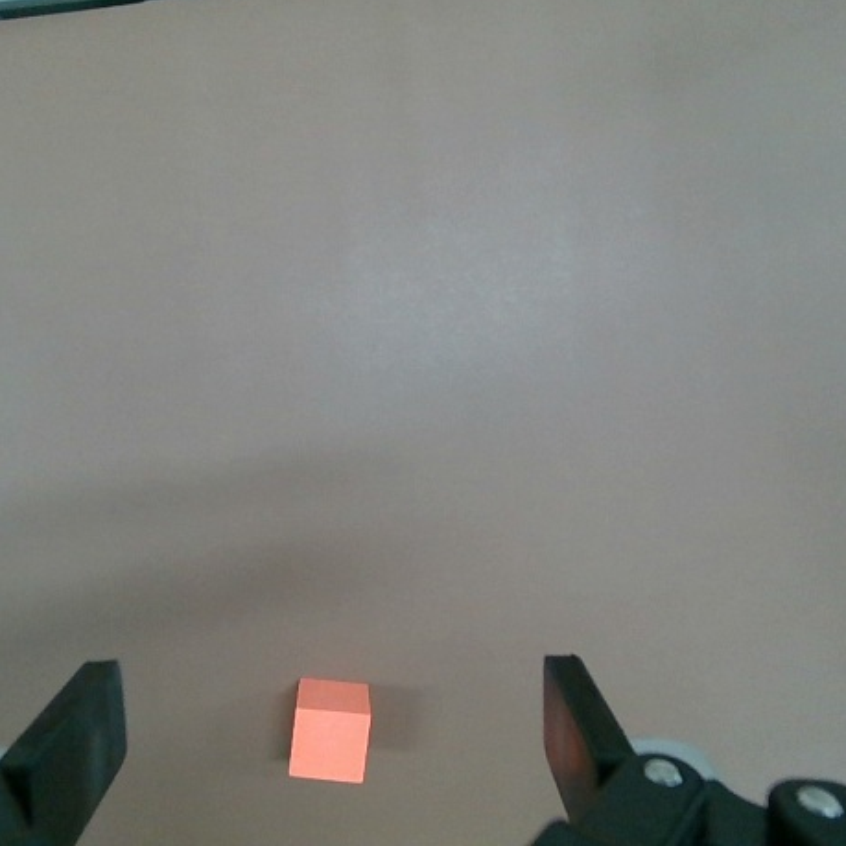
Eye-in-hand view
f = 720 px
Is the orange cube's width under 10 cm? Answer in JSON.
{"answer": true}
